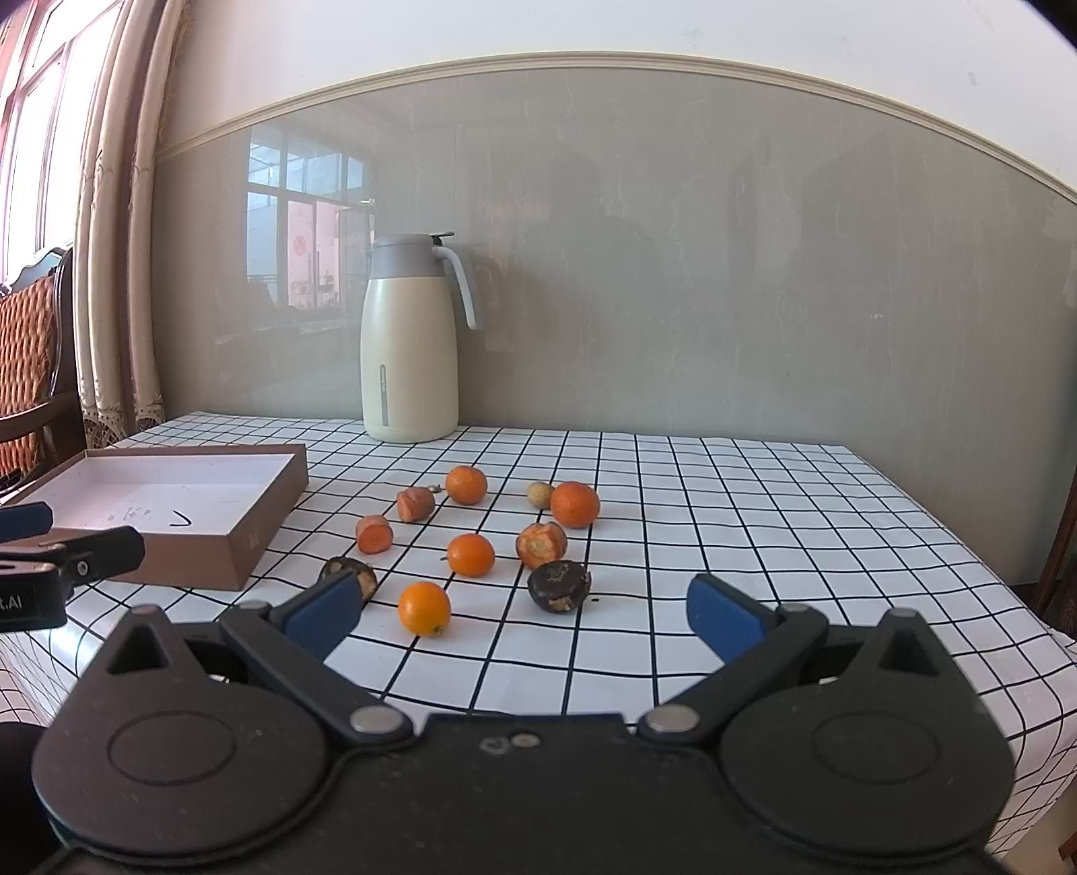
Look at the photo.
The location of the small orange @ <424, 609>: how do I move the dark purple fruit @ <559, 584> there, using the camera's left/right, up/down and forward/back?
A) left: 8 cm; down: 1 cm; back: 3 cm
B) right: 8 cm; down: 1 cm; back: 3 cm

A

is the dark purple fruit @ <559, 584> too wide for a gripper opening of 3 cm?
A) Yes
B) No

A

